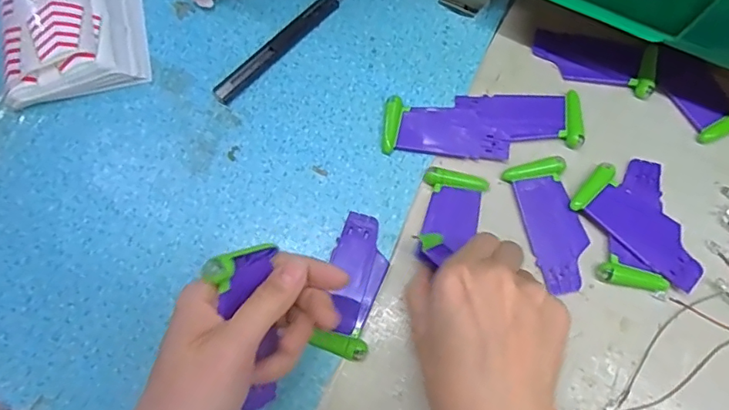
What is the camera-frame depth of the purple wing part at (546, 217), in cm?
35.1
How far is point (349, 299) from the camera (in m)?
0.331
